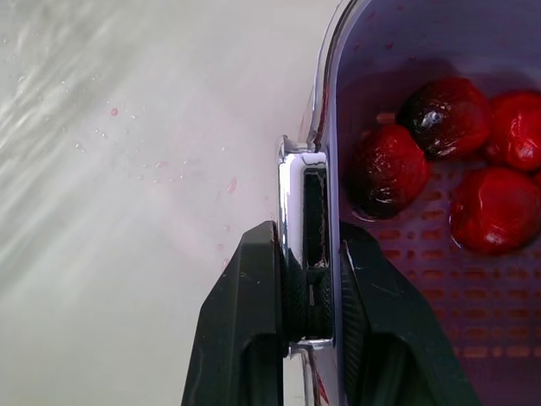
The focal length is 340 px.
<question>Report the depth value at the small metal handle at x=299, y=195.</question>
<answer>7.2 cm</answer>
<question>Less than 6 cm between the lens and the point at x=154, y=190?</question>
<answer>no</answer>
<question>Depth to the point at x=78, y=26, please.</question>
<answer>14.7 cm</answer>
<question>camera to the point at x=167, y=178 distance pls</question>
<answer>14.6 cm</answer>
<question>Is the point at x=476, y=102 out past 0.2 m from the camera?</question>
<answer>no</answer>
